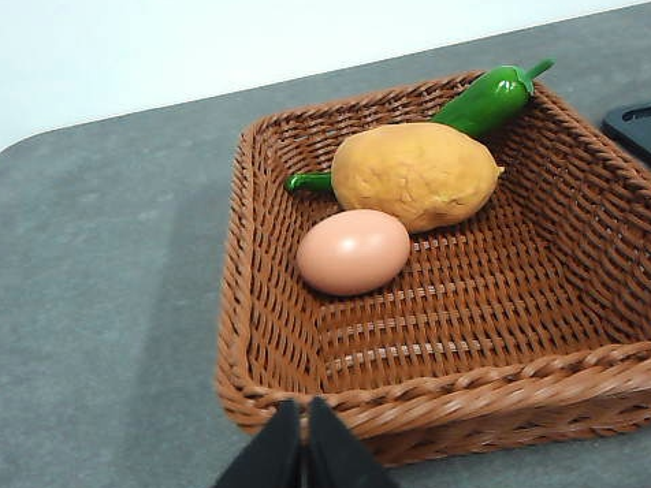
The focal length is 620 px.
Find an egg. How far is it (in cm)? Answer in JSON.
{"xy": [353, 252], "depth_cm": 30.8}
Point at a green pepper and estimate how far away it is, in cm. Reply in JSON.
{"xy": [493, 99], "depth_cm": 37.5}
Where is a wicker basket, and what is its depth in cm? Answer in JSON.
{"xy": [554, 317], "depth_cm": 29.1}
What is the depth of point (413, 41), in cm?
70.9
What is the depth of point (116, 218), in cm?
48.4
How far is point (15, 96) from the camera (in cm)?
67.9
